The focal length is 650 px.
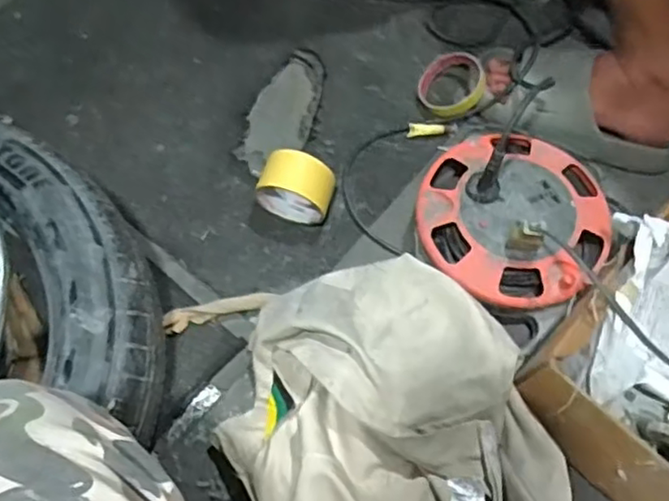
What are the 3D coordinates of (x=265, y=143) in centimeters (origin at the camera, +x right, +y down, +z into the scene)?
(-9.1, -14.1, 84.2)

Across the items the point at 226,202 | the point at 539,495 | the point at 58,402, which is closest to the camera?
the point at 58,402

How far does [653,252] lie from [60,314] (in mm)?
522

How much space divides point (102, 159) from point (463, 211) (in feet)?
1.453

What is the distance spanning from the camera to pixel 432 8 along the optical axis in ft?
2.957

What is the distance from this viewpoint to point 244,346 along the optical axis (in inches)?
27.83

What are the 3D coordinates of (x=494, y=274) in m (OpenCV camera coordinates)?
(0.162, 0.024, 0.666)

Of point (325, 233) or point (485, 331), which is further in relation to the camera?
point (325, 233)

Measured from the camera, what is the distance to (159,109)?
2.725 feet

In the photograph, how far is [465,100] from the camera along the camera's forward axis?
32.74 inches

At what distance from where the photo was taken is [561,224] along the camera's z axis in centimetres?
69.0

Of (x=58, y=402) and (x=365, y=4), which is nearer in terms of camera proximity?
(x=58, y=402)

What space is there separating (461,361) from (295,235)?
266 millimetres

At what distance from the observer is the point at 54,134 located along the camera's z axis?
78.2 cm

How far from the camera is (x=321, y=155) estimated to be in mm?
817

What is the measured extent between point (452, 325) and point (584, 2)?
0.558m

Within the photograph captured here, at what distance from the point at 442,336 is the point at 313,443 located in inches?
6.36

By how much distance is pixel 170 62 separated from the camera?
0.860 meters

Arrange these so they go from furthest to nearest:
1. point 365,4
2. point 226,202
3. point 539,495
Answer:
point 365,4 → point 226,202 → point 539,495

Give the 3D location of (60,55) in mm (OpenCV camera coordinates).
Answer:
(-366, -261, 845)

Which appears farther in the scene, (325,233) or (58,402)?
(325,233)

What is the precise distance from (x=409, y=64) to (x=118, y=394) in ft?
1.872

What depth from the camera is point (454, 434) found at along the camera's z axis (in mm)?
589
